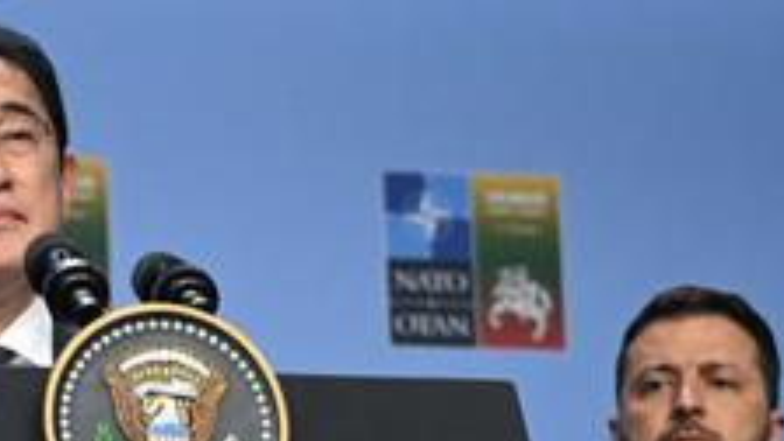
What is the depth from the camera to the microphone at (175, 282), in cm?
495.3
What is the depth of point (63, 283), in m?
4.99
